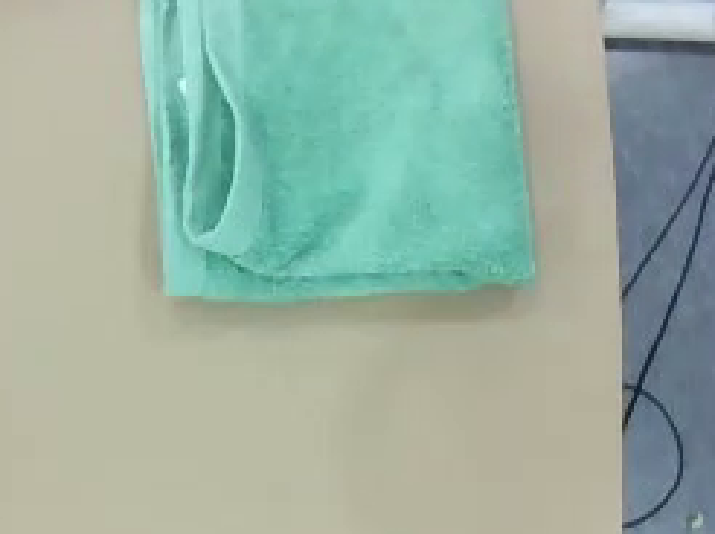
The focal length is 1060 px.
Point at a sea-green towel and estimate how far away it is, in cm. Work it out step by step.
Location: (329, 53)
Opposite edges: (151, 122), (516, 87)
Span in the image = sqrt((516 - 151)**2 + (122 - 87)**2) = 367 px
Real span ~ 17.5 cm
Depth = focal length * real span / span in the image = 1060 * 17.5 / 367 = 50.5 cm
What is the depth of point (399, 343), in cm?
49.3
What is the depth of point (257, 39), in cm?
48.1
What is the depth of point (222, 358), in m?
0.50
